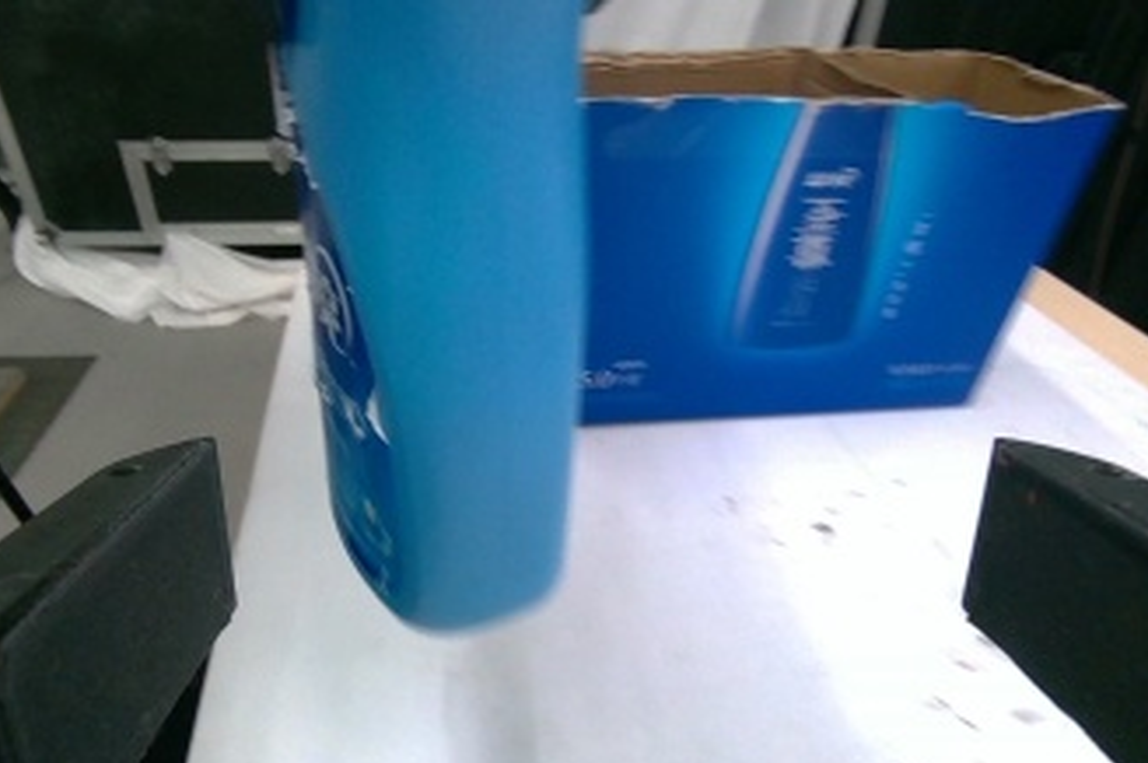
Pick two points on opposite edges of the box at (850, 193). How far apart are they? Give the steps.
Physical span ≈ 18.6 cm
Endpoints: (850, 50), (850, 407)
Apparent span = 407 - 50 = 357 px
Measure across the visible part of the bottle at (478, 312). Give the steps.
Physical span ≈ 4.1 cm
Endpoints: (315, 316), (581, 310)
Apparent span = √((581 - 315)² + (316 - 310)²) = 266 px
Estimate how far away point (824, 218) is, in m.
0.340
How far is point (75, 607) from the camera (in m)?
0.062
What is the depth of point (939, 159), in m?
0.329
